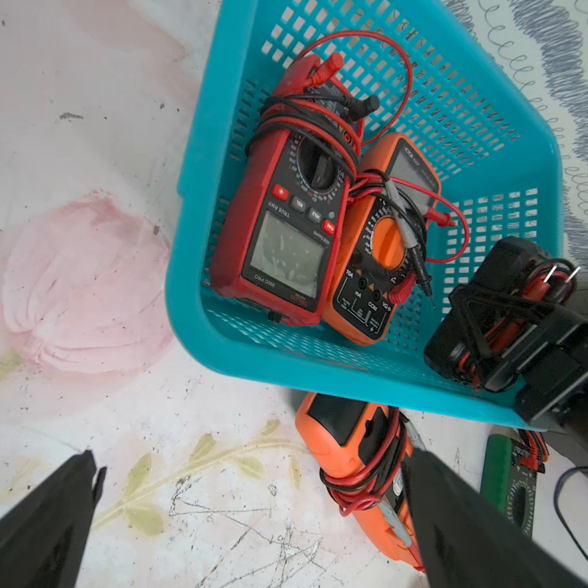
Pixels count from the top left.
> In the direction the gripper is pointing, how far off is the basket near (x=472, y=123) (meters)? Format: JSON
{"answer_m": 0.271}
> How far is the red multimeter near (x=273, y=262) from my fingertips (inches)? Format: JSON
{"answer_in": 5.3}
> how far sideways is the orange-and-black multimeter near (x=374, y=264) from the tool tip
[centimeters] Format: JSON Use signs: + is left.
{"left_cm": -10.0}
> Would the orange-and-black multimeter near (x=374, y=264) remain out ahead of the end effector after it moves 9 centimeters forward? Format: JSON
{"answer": true}
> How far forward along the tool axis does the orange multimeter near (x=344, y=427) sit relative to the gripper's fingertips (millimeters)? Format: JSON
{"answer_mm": 108}
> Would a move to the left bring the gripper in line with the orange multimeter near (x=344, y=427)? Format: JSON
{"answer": false}
